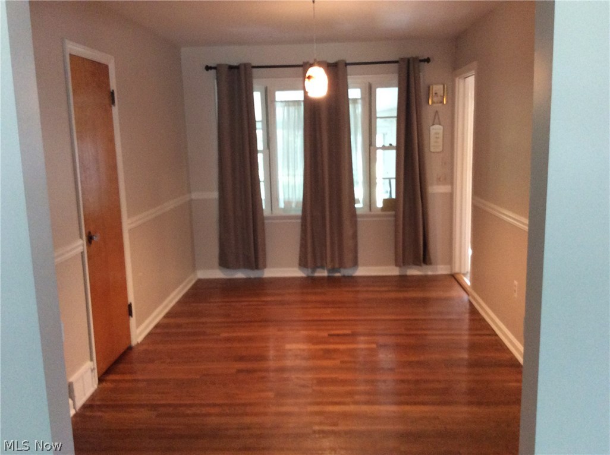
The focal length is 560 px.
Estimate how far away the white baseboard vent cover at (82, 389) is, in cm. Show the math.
Opposite edges: (91, 361), (75, 410)
True span ≈ 31.2 cm
Apparent span = sqrt((91 - 75)^2 + (410 - 361)^2) = 52 px
Depth = focal length * true span / apparent span = 560 * 31.2 / 52 = 336.0 cm
